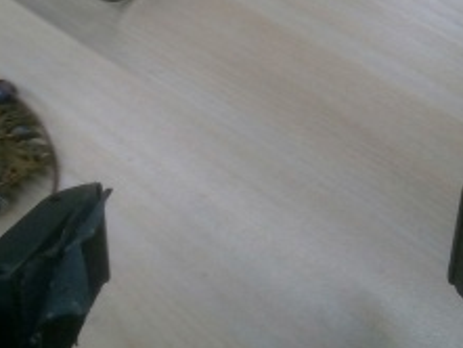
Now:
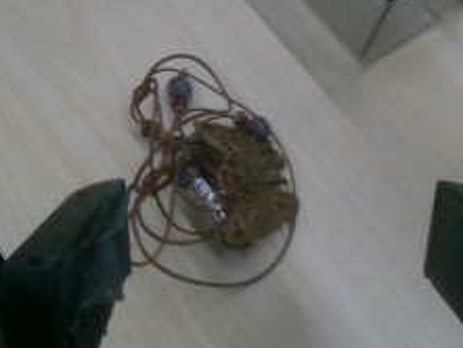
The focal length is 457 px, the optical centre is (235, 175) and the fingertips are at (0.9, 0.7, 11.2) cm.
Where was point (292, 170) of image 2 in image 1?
[48, 124]
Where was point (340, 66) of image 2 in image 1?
[94, 14]
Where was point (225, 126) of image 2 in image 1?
out of view
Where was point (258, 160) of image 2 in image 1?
out of view
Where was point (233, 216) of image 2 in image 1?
out of view
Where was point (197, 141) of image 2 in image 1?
out of view
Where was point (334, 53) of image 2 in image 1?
[85, 4]
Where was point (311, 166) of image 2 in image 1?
[73, 116]
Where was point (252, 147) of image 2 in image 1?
out of view
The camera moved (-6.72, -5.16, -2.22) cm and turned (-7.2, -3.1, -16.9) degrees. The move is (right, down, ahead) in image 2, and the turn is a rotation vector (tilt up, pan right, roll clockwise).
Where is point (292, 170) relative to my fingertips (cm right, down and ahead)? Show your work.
Same point in image 1: (48, 124)
Lens distortion: small
Corrected for the turn = (48, 124) rotated by (7.2, 3.1, 16.9) degrees = (102, 17)
Shift in x = 102 - 292 = -190 px
Pixels from centre = 102 - 235 = -133 px
Depth = (focal length * move right - pixels from centre * move ahead) / shift = (457 * (-6.72) - (-133) * (-2.22)) / (-190) = (-3071.04 - 295.26) / (-190) = -3366.3 / (-190) = 17.7 cm
Right of the camera = (x - centre x) * depth / focal length = (292 - 235) * 17.7 / 457 = 2.2 cm
Down from the camera = (y - centre y) * depth / focal length = (170 - 175) * 17.7 / 457 = -0.2 cm
From the fingertips = (right, down, depth) - fingertips = (2.2, -0.2, 17.7) - (0.9, 0.7, 11.2) = (1.3, -0.9, 6.5) cm
If I closed now, would that point be between the fingertips? no
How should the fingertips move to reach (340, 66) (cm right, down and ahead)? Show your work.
Same point in image 1: (94, 14)
Lens distortion: small
Corrected for the turn = (94, 14) rotated by (7.2, 3.1, 16.9) degrees = (176, -84)
Shift in x = 176 - 340 = -164 px
Pixels from centre = 176 - 235 = -59 px
Depth = (focal length * move right - pixels from centre * move ahead) / shift = (457 * (-6.72) - (-59) * (-2.22)) / (-164) = (-3071.04 - 130.98) / (-164) = -3202.02 / (-164) = 19.5 cm
Right of the camera = (x - centre x) * depth / focal length = (340 - 235) * 19.5 / 457 = 4.5 cm
Down from the camera = (y - centre y) * depth / focal length = (66 - 175) * 19.5 / 457 = -4.7 cm
From the fingertips = (right, down, depth) - fingertips = (4.5, -4.7, 19.5) - (0.9, 0.7, 11.2) = (3.6, -5.4, 8.3) cm
If I closed now, would that point be between the fingertips? no
